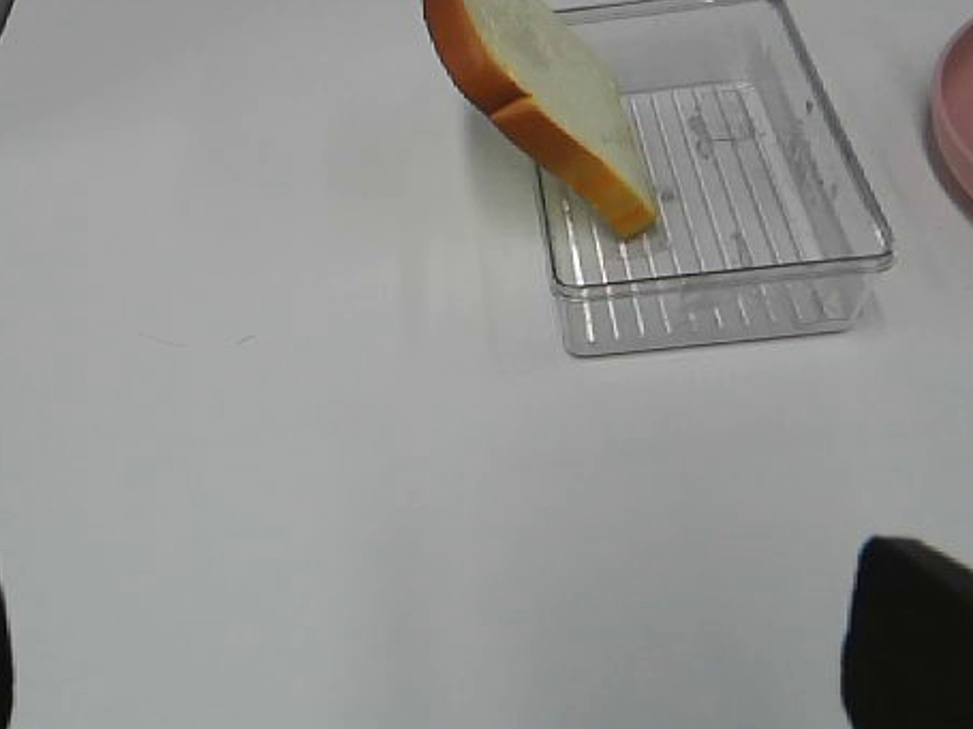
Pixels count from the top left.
> Distance, please: fingertips to the bread slice at (512, 56). A rough figure will do.
approx 35 centimetres
